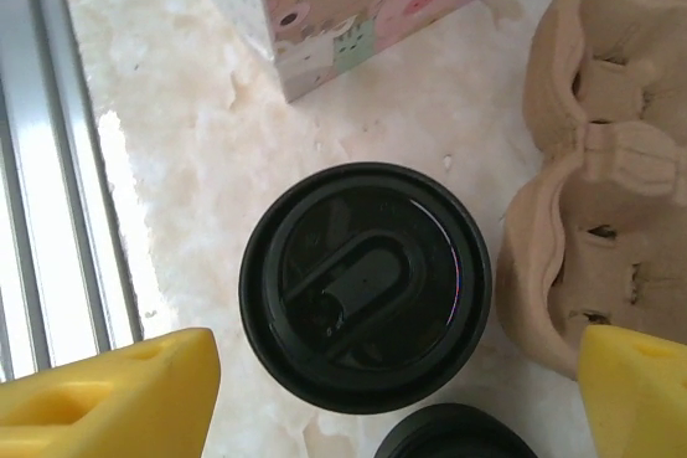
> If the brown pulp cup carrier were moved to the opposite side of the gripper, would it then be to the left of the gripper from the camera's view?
yes
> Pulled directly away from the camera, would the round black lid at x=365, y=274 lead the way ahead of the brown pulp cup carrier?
no
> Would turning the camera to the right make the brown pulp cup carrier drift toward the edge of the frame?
no
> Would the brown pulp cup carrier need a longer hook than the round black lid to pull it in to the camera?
yes
